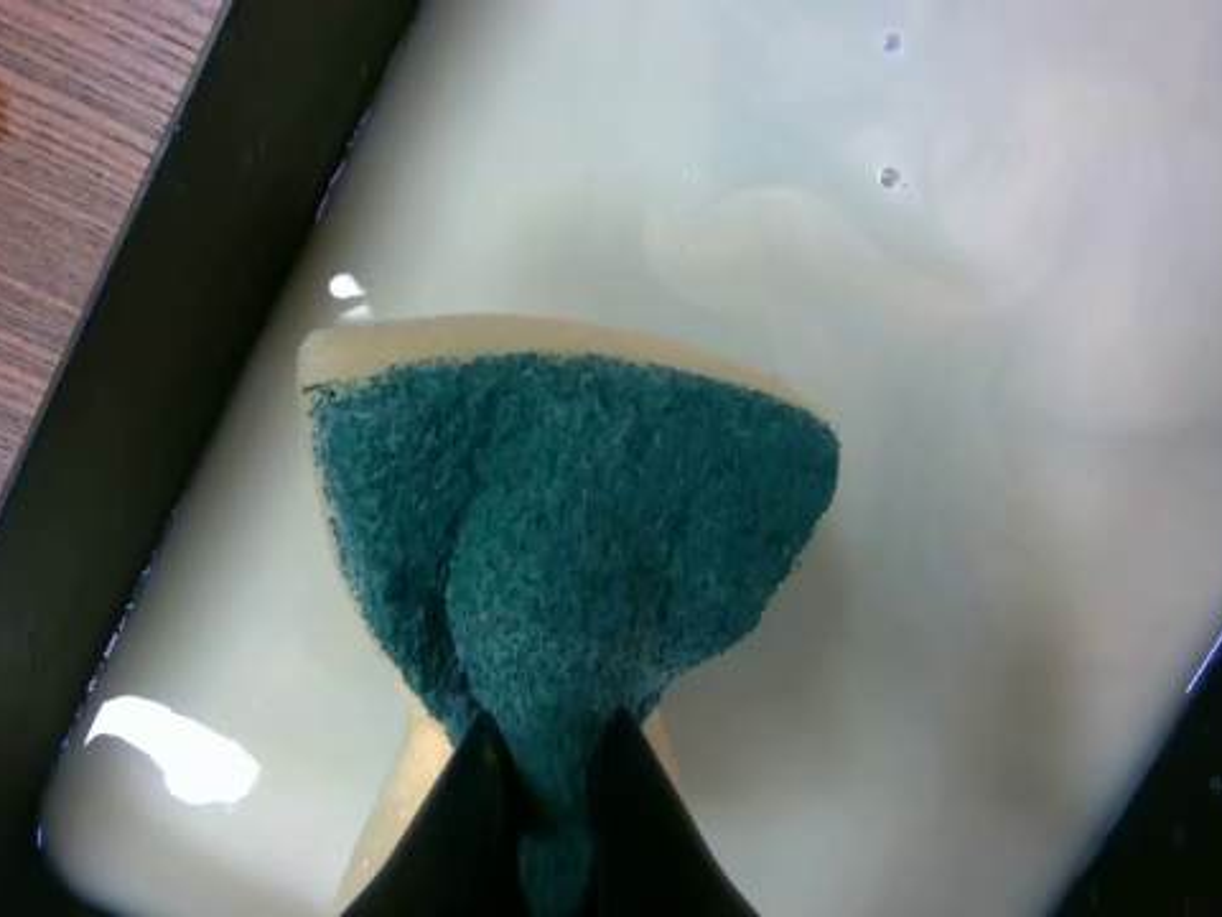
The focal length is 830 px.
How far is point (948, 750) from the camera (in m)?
0.145
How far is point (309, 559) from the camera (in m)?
0.145
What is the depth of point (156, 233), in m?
0.104
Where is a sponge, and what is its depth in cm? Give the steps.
Location: (576, 475)
Edge pixels: (314, 435), (688, 669)
Span in the image = √((688 − 314)² + (669 − 435)²) = 441 px
Real span ≈ 5.1 cm
Depth = focal length × real span / span in the image = 830 × 5.1 / 441 = 9.6 cm
